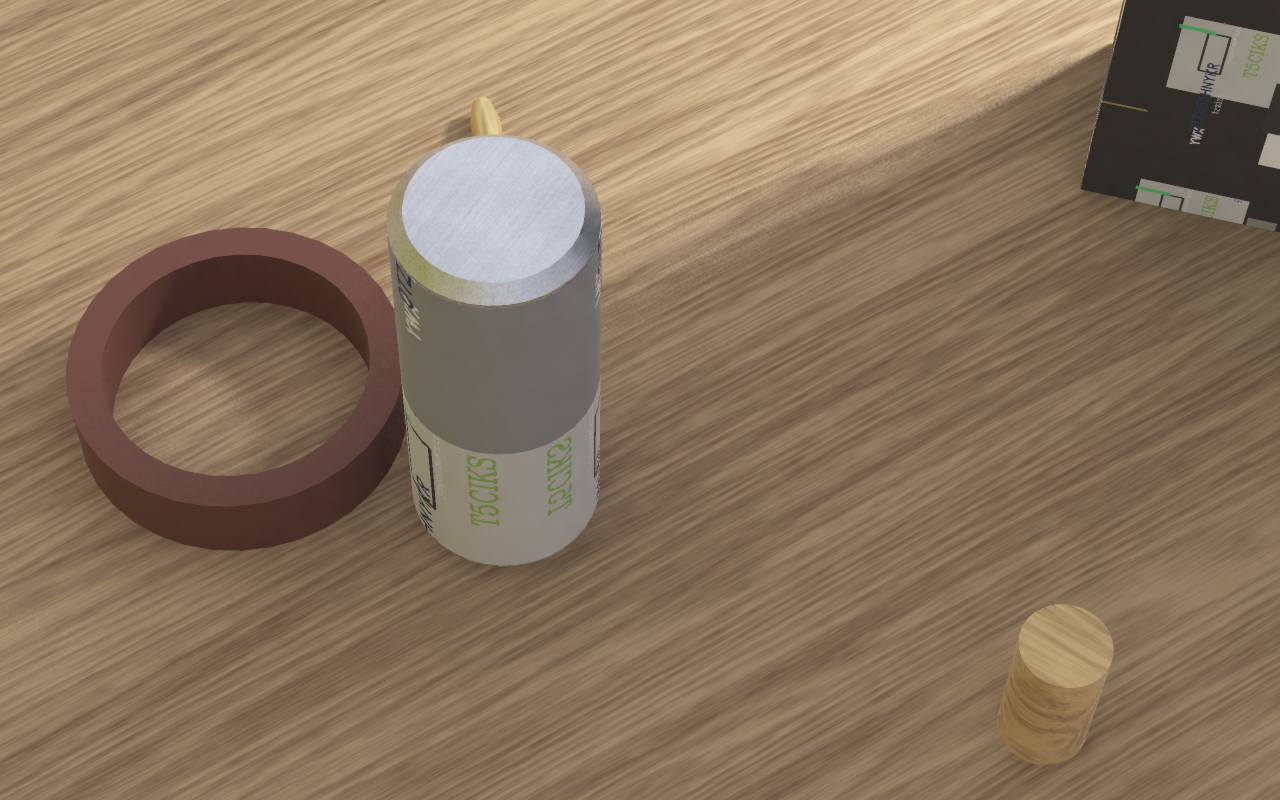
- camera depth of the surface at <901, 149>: 86 centimetres
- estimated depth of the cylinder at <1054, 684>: 71 centimetres
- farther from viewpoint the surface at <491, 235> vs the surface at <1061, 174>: the surface at <1061, 174>
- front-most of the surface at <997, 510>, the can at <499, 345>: the can at <499, 345>
